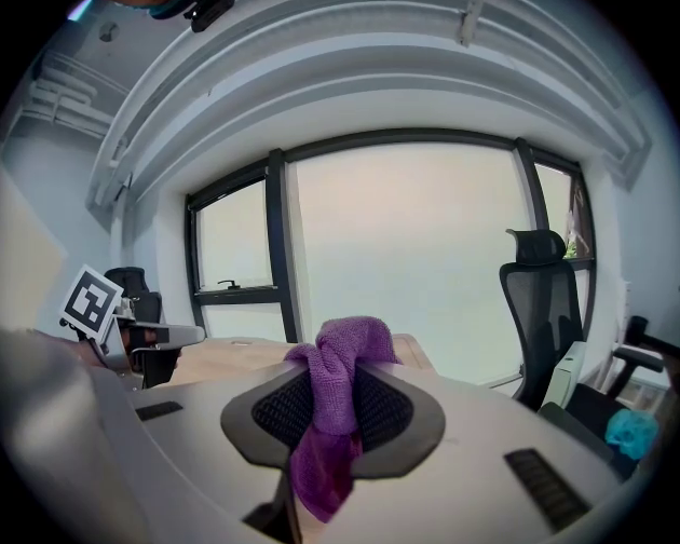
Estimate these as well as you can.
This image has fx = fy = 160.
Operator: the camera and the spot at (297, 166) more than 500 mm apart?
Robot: yes
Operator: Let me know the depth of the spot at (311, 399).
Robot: Close to 85 mm.
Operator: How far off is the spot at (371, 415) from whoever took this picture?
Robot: Somewhere near 72 mm.
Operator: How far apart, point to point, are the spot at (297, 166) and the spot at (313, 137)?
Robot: I get 212 mm.
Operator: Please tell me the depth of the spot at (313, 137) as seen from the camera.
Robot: Roughly 793 mm.
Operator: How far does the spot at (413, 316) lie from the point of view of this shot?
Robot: About 849 mm from the camera.
